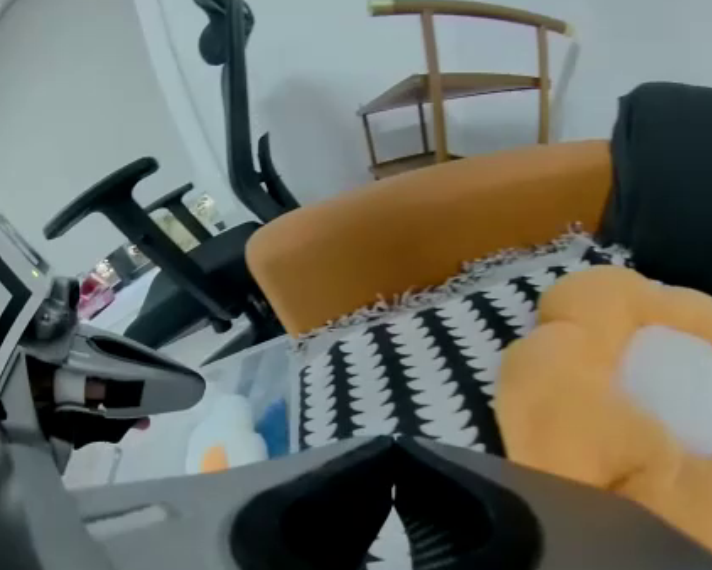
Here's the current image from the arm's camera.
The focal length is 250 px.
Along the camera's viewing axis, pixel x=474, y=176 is 28.8 cm out.
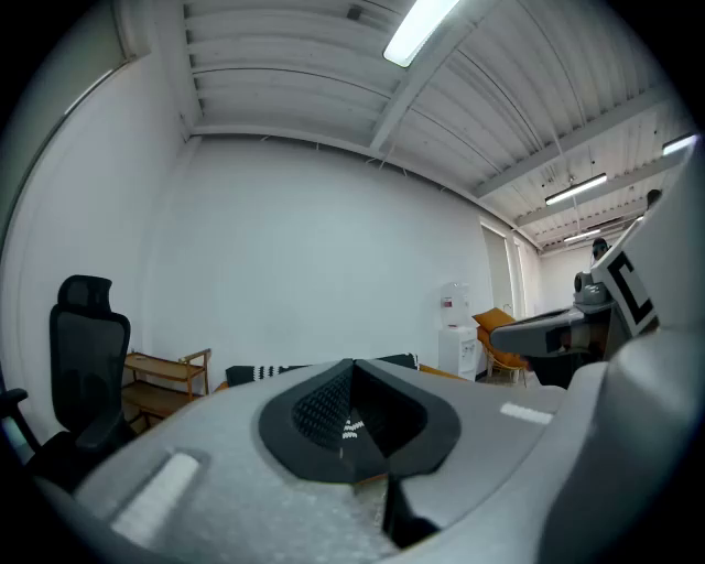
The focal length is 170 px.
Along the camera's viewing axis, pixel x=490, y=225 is 238.4 cm out.
